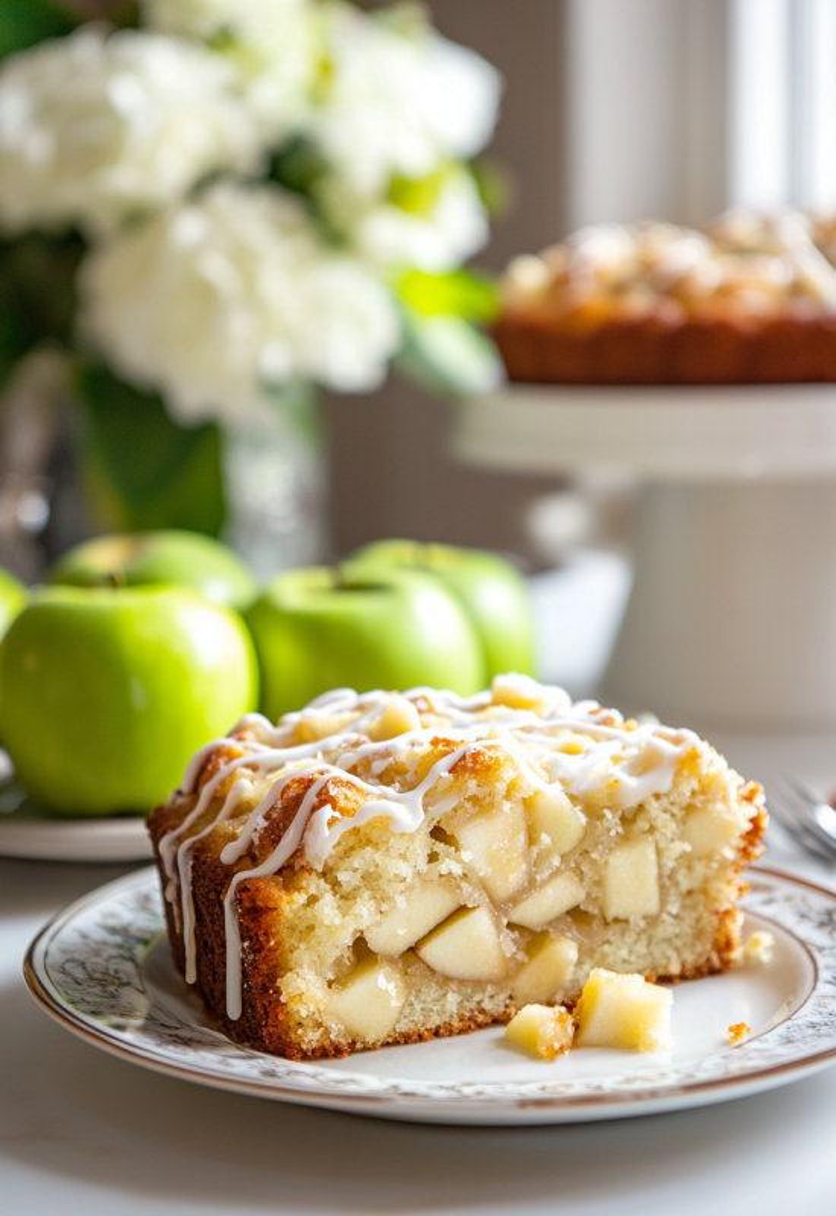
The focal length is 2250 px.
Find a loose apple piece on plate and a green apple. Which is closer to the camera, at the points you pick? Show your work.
Loose apple piece on plate: pixel (623, 1013), depth ≈ 48.5 cm
Green apple: pixel (359, 636), depth ≈ 66.3 cm
Comparison: 48.5 < 66.3
Answer: loose apple piece on plate
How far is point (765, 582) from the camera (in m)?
0.783
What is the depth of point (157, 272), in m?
0.824
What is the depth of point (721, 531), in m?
0.790
